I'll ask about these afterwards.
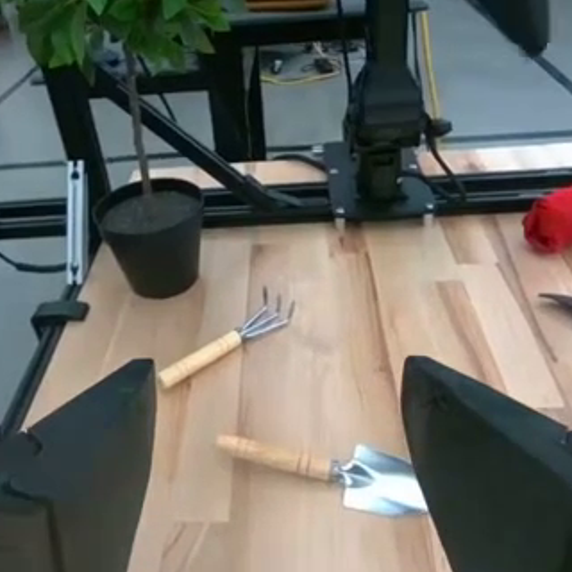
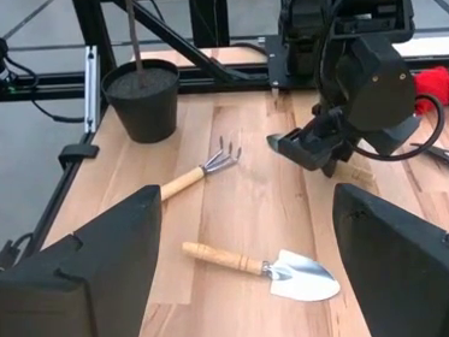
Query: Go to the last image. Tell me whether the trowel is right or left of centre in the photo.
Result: right
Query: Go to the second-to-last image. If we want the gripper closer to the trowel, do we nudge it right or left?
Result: right
